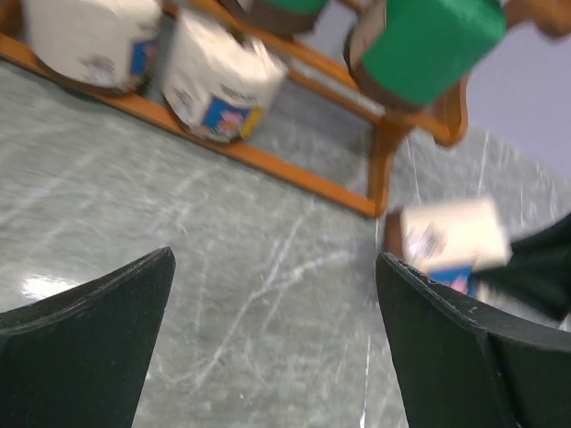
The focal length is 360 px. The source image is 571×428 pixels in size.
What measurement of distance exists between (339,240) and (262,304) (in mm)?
143

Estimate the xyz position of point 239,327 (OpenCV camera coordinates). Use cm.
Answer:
(-4.9, 12.2, 38.5)

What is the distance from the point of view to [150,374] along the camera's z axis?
334 mm

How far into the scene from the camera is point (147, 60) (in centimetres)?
37.2

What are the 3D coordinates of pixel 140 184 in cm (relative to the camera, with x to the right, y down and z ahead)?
(-15.9, -3.2, 39.6)

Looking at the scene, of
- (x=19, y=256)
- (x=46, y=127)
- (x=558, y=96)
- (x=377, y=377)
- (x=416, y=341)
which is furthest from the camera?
(x=558, y=96)

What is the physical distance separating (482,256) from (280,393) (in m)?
0.25

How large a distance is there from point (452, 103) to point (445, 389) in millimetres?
419

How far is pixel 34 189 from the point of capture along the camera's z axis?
34.9 centimetres

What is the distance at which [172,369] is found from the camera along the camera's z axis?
0.34 meters

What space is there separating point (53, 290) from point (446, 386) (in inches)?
13.69

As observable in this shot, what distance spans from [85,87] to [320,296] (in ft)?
1.14

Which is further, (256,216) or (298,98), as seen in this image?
(298,98)

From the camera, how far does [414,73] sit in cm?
33.5

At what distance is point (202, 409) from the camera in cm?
34.1

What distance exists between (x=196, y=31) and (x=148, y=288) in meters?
0.28

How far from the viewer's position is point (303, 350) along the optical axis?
0.41 metres

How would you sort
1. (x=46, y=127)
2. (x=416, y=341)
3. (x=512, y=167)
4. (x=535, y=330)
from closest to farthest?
1. (x=535, y=330)
2. (x=416, y=341)
3. (x=46, y=127)
4. (x=512, y=167)

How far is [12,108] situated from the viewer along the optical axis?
36.8 centimetres

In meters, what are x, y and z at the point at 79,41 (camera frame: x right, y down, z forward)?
(-0.186, -0.156, 0.325)

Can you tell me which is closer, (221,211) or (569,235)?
(569,235)

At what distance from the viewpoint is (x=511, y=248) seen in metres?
0.35

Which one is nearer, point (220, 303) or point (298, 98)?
point (220, 303)
